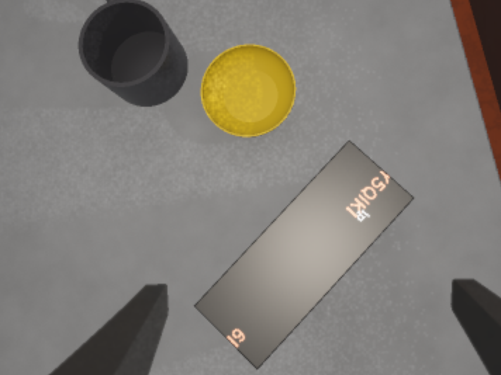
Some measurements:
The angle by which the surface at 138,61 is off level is 0°.
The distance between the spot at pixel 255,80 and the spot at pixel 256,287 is 24.5cm.
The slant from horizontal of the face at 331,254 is 0°.
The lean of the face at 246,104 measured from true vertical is 90°.
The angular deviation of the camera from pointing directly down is 10°.
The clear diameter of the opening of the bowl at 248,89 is 8.2cm.
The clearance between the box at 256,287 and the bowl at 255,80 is 6.8cm.
